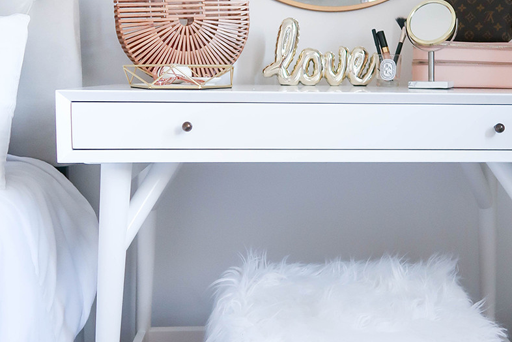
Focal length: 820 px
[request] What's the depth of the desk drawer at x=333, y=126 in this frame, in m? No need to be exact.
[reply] 1.33
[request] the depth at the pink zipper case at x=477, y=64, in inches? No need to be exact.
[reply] 61
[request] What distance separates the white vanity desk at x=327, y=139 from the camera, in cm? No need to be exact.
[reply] 133
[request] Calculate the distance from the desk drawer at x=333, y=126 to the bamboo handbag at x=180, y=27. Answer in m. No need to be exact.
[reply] 0.35
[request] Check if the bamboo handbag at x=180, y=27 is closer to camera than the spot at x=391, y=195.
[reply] Yes.
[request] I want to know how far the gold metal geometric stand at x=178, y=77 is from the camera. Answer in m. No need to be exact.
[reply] 1.40
